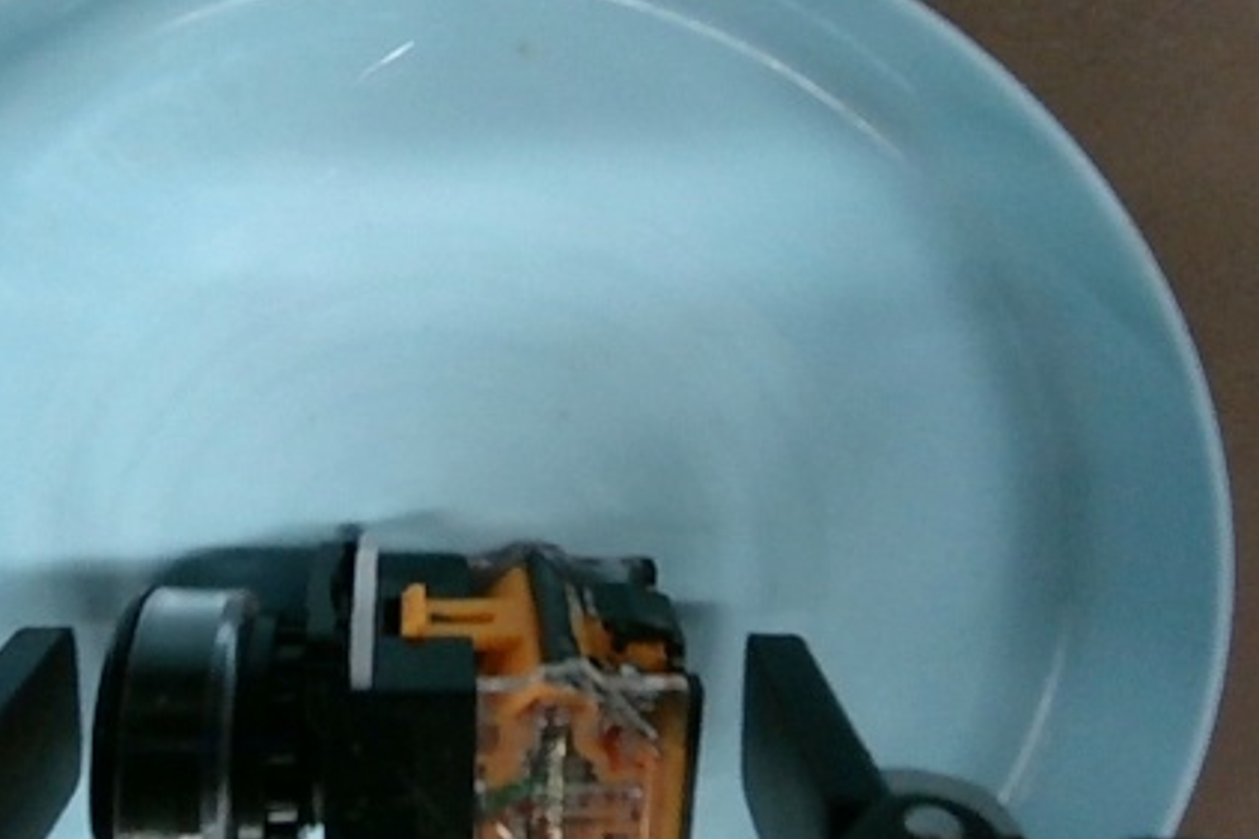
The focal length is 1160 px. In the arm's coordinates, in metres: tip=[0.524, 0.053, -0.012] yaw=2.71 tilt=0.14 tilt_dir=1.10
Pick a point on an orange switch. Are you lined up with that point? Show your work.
Orange switch: pixel (507, 757)
Spot straight below the gripper: (410, 698)
Error right in the image: about 0.014 m
Error up in the image: about 0.015 m (as if seen from straight overhead; perspective puts the point's pixel below the landing spot)
Image right, in the arm's axes = (cos(yaw), sin(yaw)) = (cos(2.71), sin(2.71)) = (-0.908, 0.418)
Image up, in the arm's axes = (-sin(yaw), cos(yaw)) = (-0.418, -0.908)
Move = error right * image right + error up * image up = 0.014 * (-0.908, 0.418) + 0.015 * (-0.418, -0.908) = (-0.019, -0.008) m
Target = tip + move = (0.524, 0.053) + (-0.019, -0.008) = (0.505, 0.045) m
Distance to move = sqrt((-0.019)^2 + (-0.008)^2) = 0.021 m
Lined up (within 0.02 m)? 0.021 >= 0.02, so no
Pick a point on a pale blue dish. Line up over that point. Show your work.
Pale blue dish: pixel (415, 218)
Spot straight below the gripper: (410, 698)
Error right in the image: about 0.004 m
Error up in the image: about 0.071 m
Image right, in the arm's axes = (cos(yaw), sin(yaw)) = (cos(2.71), sin(2.71)) = (-0.908, 0.418)
Image up, in the arm's axes = (-sin(yaw), cos(yaw)) = (-0.418, -0.908)
Move = error right * image right + error up * image up = 0.004 * (-0.908, 0.418) + 0.071 * (-0.418, -0.908) = (-0.033, -0.063) m
Target = tip + move = (0.524, 0.053) + (-0.033, -0.063) = (0.491, -0.010) m
Distance to move = sqrt((-0.033)^2 + (-0.063)^2) = 0.071 m
Lined up before the move (within 0.02 m)? 0.071 >= 0.02, so no
